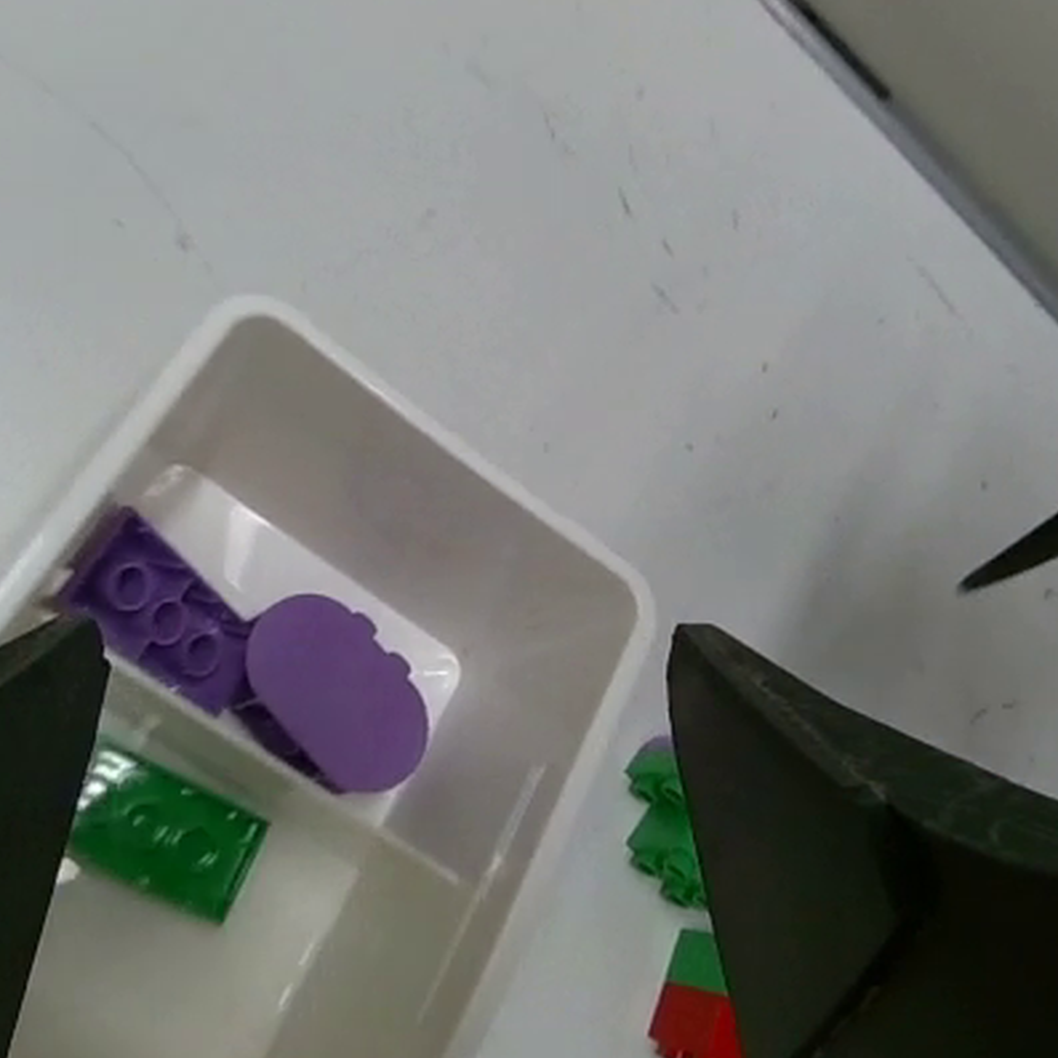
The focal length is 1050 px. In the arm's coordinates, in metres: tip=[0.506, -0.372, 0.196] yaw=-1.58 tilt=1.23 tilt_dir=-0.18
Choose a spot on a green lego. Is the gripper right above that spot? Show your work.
Green lego: pixel (150, 830)
Going straight down, the gripper lands at: (178, 737)
Gap right in the picture ≈ 0.002 m
Gap up in the picture ≈ -0.022 m
Picture right, in the arm's axes = (cos(yaw), sin(yaw)) = (cos(-1.58), sin(-1.58)) = (-0.009, -1.000)
Picture up, in the arm's axes = (-sin(yaw), cos(yaw)) = (1.000, -0.009)
Move = gap right × picture right + gap up × picture up = 0.002 × (-0.009, -1.000) + (-0.022) × (1.000, -0.009) = (-0.022, -0.002) m
New position = tip + move = (0.506, -0.372) + (-0.022, -0.002) = (0.484, -0.374) m
Distance to move = √((-0.022)² + (-0.002)²) = 0.022 m
Lined up (within 0.02 m)? 0.022 ≥ 0.02, so no
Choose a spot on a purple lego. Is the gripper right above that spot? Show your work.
Purple lego: pixel (339, 710)
Going straight down, the gripper lands at: (178, 737)
Gap right in the picture ≈ 0.050 m
Gap up in the picture ≈ 0.011 m
Picture right, in the arm's axes = (cos(yaw), sin(yaw)) = (cos(-1.58), sin(-1.58)) = (-0.009, -1.000)
Picture up, in the arm's axes = (-sin(yaw), cos(yaw)) = (1.000, -0.009)
Move = gap right × picture right + gap up × picture up = 0.050 × (-0.009, -1.000) + 0.011 × (1.000, -0.009) = (0.011, -0.050) m
New position = tip + move = (0.506, -0.372) + (0.011, -0.050) = (0.517, -0.422) m
Distance to move = √(0.011² + (-0.050)²) = 0.051 m
Lined up (within 0.02 m)? 0.051 ≥ 0.02, so no
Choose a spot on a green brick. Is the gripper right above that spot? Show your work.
Green brick: pixel (694, 963)
Going straight down, the gripper lands at: (178, 737)
Gap right in the picture ≈ 0.192 m
Gap up in the picture ≈ -0.064 m
Picture right, in the arm's axes = (cos(yaw), sin(yaw)) = (cos(-1.58), sin(-1.58)) = (-0.009, -1.000)
Picture up, in the arm's axes = (-sin(yaw), cos(yaw)) = (1.000, -0.009)
Move = gap right × picture right + gap up × picture up = 0.192 × (-0.009, -1.000) + (-0.064) × (1.000, -0.009) = (-0.066, -0.191) m
New position = tip + move = (0.506, -0.372) + (-0.066, -0.191) = (0.440, -0.563) m
Distance to move = √((-0.066)² + (-0.191)²) = 0.202 m
Lined up (within 0.02 m)? 0.202 ≥ 0.02, so no
